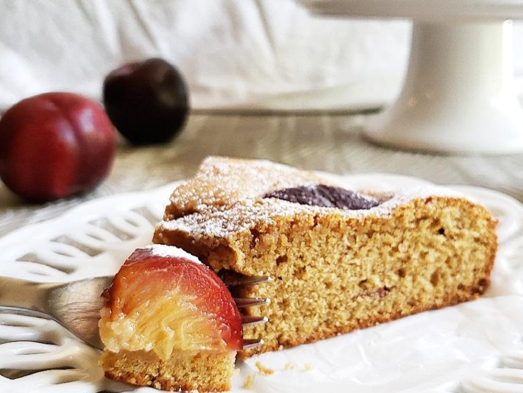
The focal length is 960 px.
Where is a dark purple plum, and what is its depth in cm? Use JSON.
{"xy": [147, 101], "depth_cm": 51.6}
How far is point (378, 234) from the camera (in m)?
0.31
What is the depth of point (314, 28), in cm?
63.8
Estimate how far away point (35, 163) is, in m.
0.41
